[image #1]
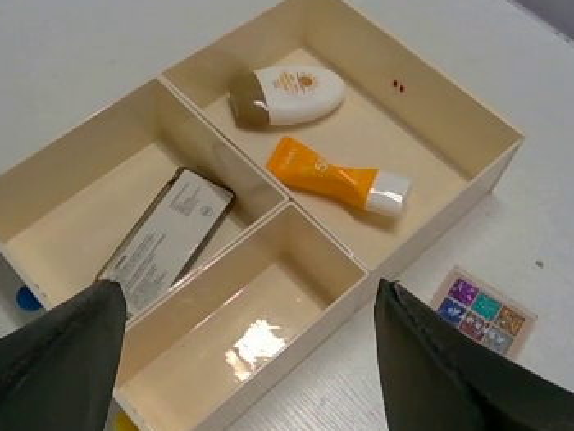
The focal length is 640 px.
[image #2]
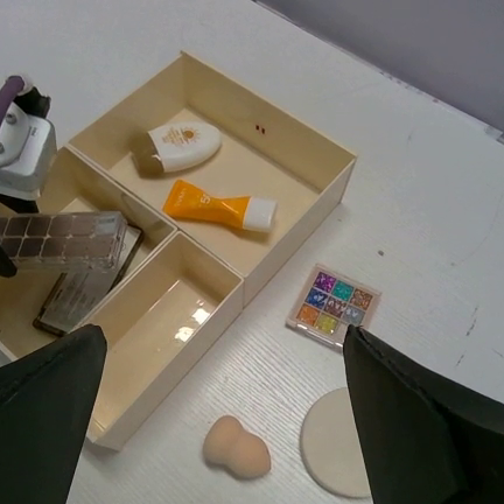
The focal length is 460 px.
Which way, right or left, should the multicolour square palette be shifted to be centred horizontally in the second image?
Left

